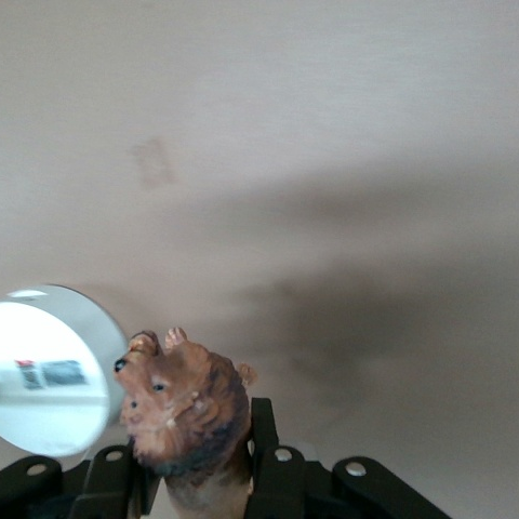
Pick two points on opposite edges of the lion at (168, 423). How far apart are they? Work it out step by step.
True size: about 3.7 cm
Opposite edges: (123, 423), (250, 423)
Size in pixels = 250 - 123 = 127 px
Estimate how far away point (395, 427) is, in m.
0.267
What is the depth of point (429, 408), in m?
0.258
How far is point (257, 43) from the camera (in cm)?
22.2
